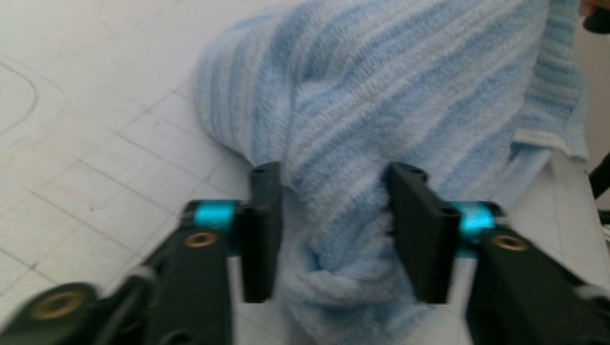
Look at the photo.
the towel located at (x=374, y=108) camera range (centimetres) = 11
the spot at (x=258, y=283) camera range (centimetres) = 8
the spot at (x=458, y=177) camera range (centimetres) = 11
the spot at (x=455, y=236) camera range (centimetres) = 7
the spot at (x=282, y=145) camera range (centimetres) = 10
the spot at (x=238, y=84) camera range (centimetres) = 14
